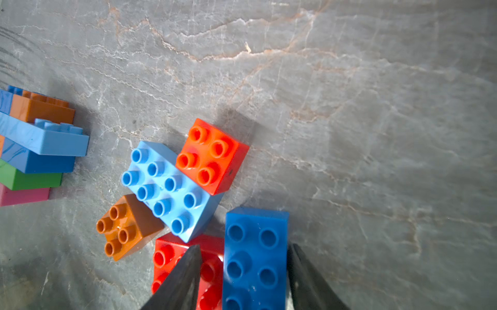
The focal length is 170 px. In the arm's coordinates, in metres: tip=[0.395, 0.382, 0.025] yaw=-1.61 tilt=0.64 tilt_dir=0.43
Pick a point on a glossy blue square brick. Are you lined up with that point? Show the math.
Glossy blue square brick: at (47, 138)
Spot straight below the gripper: (244, 253)
Offset right in the picture ≈ -0.164 m
Offset up in the picture ≈ 0.067 m
Picture right, in the arm's axes = (cos(yaw), sin(yaw)) = (cos(-1.61), sin(-1.61)) = (-0.039, -0.999)
Picture up, in the arm's axes = (-sin(yaw), cos(yaw)) = (0.999, -0.039)
Move = offset right * picture right + offset up * picture up = -0.164 * (-0.039, -0.999) + 0.067 * (0.999, -0.039) = (0.073, 0.161) m
New position = tip + move = (0.395, 0.382) + (0.073, 0.161) = (0.468, 0.543) m
Distance to move = sqrt(0.073^2 + 0.161^2) = 0.177 m
Lined up (within 0.02 m)? 0.177 >= 0.02, so no
